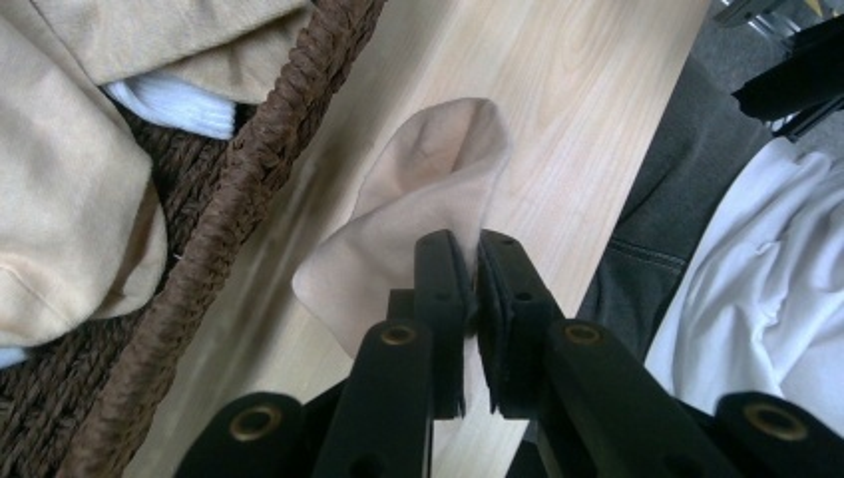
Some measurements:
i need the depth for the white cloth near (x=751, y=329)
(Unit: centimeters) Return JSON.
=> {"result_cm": 29.0}
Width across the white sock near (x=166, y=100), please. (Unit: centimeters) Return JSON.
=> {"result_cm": 1.9}
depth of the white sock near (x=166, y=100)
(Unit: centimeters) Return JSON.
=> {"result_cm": 17.5}
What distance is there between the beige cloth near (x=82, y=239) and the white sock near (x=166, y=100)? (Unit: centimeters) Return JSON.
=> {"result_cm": 6.3}
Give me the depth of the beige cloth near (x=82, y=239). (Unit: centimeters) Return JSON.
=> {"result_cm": 15.3}
